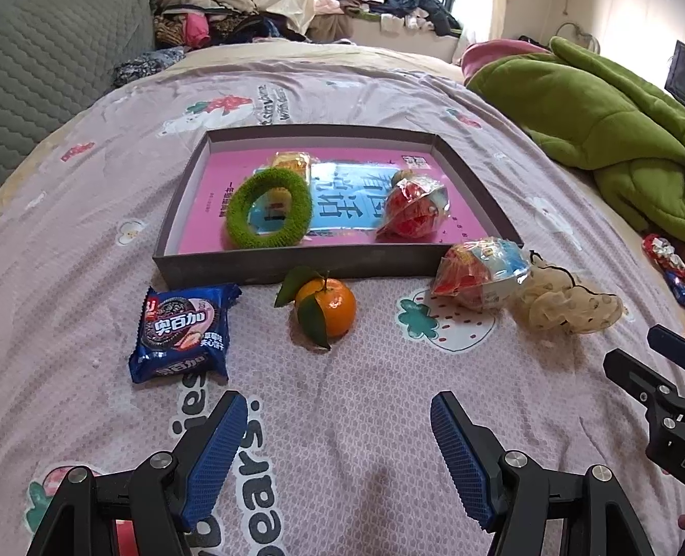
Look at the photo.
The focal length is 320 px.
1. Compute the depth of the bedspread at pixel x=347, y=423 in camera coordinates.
15.7 centimetres
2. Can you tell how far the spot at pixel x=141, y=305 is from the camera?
19.9 centimetres
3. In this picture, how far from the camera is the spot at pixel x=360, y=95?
53.6 centimetres
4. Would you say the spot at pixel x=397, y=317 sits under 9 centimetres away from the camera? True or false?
false
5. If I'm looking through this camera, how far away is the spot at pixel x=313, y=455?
14.3 centimetres
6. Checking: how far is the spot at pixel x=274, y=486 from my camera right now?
13.0 centimetres
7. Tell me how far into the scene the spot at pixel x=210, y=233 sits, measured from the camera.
25.4 centimetres
